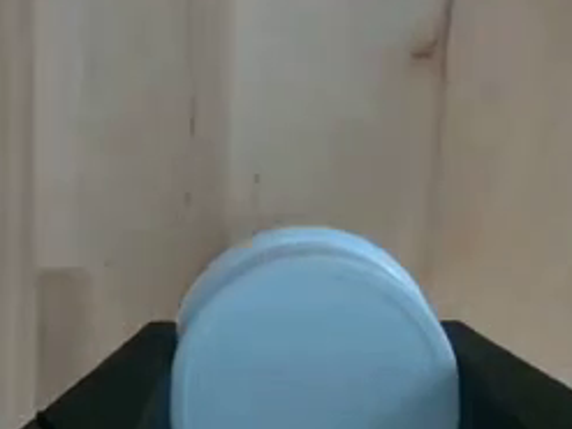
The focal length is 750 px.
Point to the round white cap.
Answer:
(316, 404)

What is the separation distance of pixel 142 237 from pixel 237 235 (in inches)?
0.83

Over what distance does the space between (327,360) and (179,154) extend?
0.280 feet

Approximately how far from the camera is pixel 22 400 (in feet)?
0.556

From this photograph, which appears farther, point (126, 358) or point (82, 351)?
point (82, 351)

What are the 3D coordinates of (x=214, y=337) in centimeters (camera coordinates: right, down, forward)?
(-0.9, 1.5, 8.8)

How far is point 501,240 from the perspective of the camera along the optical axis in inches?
6.31

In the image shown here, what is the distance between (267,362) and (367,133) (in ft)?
0.269

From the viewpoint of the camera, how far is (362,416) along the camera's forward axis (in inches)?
3.51

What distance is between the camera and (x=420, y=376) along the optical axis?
89 millimetres

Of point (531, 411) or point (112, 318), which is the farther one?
point (112, 318)

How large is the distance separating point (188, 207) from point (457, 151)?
0.058 meters

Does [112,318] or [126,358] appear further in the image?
[112,318]

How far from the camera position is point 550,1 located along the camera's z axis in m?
0.157

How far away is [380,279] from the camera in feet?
0.292

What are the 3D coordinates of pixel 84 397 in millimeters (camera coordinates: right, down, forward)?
(-21, 19, 78)

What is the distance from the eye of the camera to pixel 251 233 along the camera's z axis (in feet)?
0.536

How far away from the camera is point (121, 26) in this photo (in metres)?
0.162
